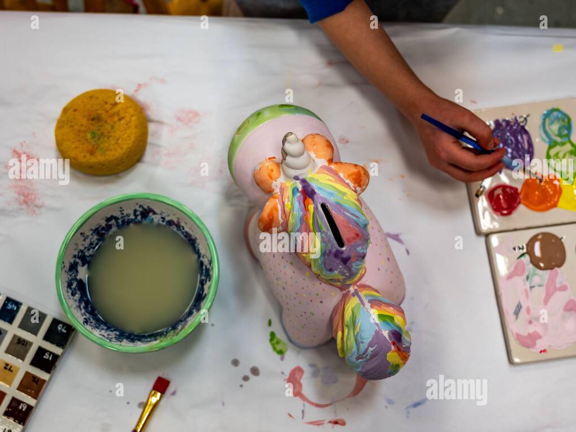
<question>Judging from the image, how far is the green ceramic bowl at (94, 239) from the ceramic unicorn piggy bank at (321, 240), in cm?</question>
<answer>Looks like 23.7 cm.</answer>
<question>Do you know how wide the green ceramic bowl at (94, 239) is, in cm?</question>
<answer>That'd be about 14.4 cm.</answer>
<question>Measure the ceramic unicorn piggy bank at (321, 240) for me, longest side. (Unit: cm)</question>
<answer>My estimate is 22.1 cm.</answer>
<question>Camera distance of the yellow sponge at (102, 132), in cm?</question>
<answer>Approximately 70.3 cm.</answer>
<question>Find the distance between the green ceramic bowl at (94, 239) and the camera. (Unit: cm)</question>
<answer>Its depth is about 66.9 cm.</answer>
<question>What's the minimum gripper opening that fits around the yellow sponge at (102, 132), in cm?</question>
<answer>Probably around 8.6 cm.</answer>
